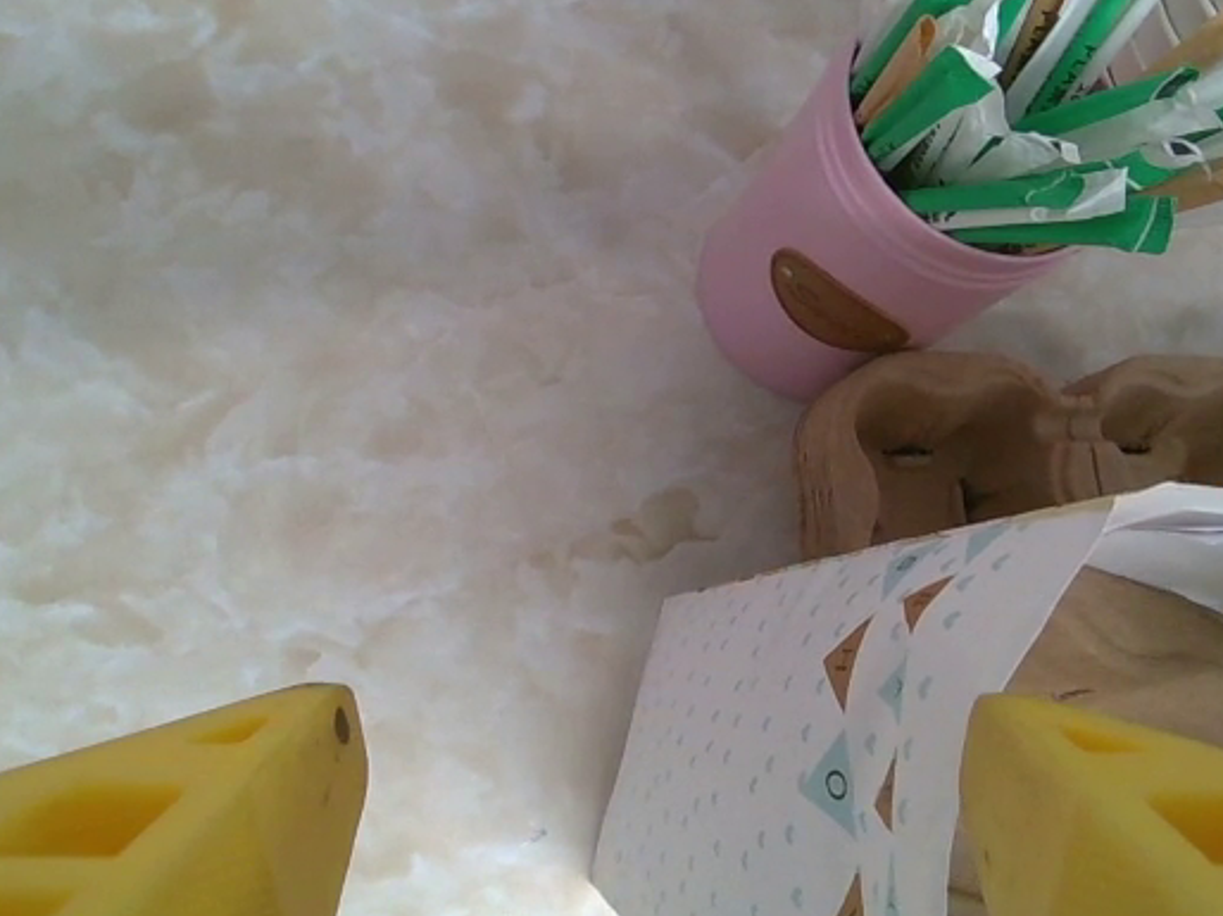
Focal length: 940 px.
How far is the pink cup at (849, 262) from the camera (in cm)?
34.9
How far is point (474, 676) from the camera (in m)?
0.358
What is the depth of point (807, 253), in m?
0.331
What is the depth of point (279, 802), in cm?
7.6
